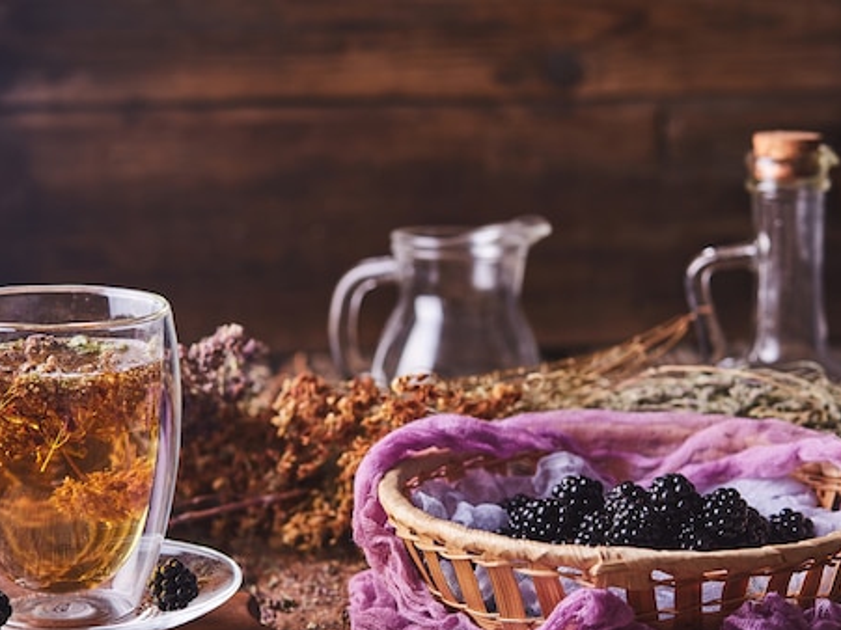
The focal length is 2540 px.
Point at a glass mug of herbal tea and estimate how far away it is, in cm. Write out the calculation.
Pixel: (56, 442)
Edges: (45, 286), (71, 625)
Apparent size = sqrt((71 - 45)**2 + (625 - 286)**2) = 340 px
Actual size ~ 13.8 cm
Depth = focal length * actual size / apparent size = 2540 * 13.8 / 340 = 103.1 cm
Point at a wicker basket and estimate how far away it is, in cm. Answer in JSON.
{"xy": [636, 573], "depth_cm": 95.3}
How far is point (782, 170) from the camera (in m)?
1.309
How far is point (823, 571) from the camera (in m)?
1.001
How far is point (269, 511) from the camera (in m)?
1.229
